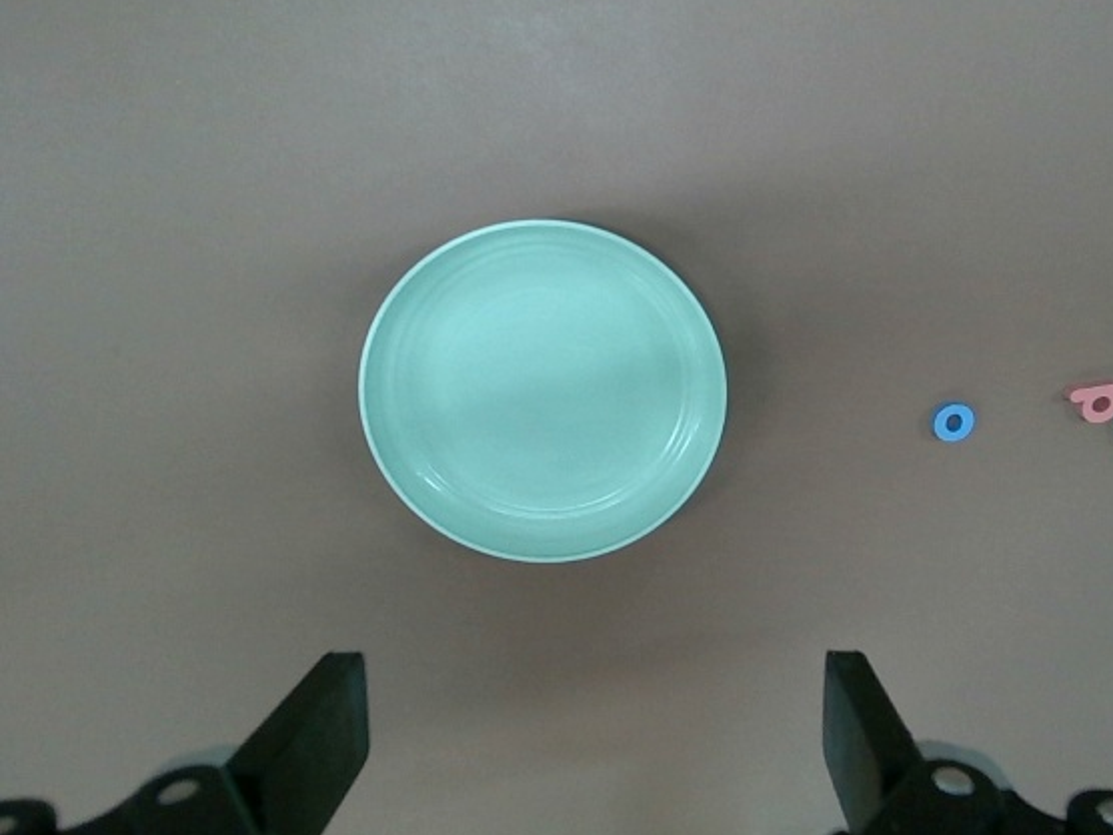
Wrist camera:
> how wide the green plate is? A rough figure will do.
~8 in
